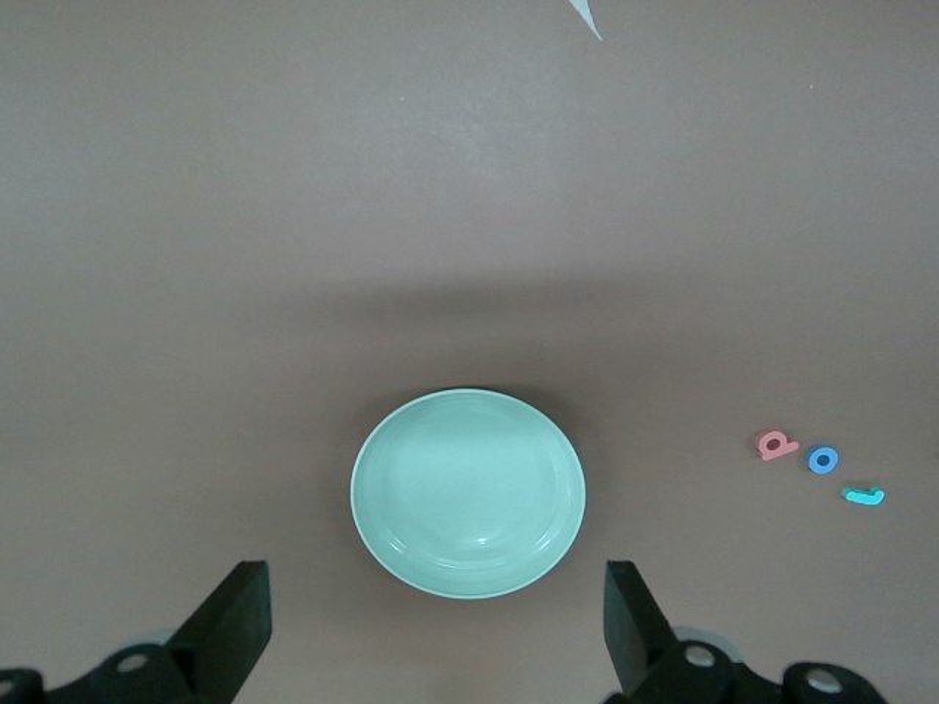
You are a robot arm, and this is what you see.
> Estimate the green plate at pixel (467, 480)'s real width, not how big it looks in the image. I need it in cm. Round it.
20 centimeters
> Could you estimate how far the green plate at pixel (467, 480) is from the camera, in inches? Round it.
20 inches
